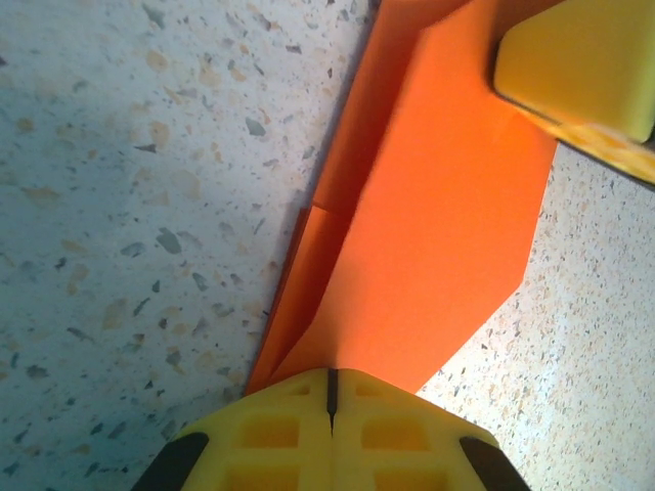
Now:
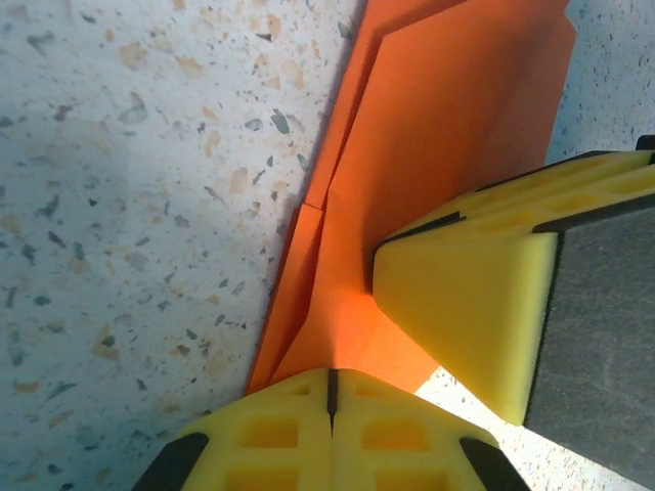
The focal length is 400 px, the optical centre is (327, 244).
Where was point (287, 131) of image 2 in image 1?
[178, 250]
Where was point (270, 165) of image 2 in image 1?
[157, 290]
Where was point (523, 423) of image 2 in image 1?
moved
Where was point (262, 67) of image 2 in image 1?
[143, 183]
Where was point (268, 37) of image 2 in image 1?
[151, 148]
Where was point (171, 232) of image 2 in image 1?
[22, 386]
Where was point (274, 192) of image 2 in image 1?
[163, 320]
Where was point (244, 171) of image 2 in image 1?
[121, 303]
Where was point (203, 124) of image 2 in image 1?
[63, 259]
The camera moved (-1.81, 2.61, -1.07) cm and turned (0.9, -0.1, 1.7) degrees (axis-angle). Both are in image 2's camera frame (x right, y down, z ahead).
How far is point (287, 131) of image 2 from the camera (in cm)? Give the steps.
Match in image 1: (178, 250)
Lens distortion: small
Corrected for the turn = (178, 250) rotated by (-0.9, 0.1, -1.7) degrees = (179, 261)
Disparity in y = 261 − 131 = 130 px
Pixels from centre = 261 − 244 = 17 px
Depth = (focal length × move down − pixels from centre × move ahead) / disparity = (400 × 2.61 − 17 × (-1.07)) / 130 = (1044 − (-18.19)) / 130 = 1062.19 / 130 = 8.2 cm
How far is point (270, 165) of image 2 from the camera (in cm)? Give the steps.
Match in image 1: (157, 290)
Lens distortion: small
Corrected for the turn = (157, 290) rotated by (-0.9, 0.1, -1.7) degrees = (159, 301)
Disparity in y = 301 − 165 = 136 px
Pixels from centre = 301 − 244 = 57 px
Depth = (focal length × move down − pixels from centre × move ahead) / disparity = (400 × 2.61 − 57 × (-1.07)) / 136 = (1044 − (-60.99)) / 136 = 1104.99 / 136 = 8.1 cm
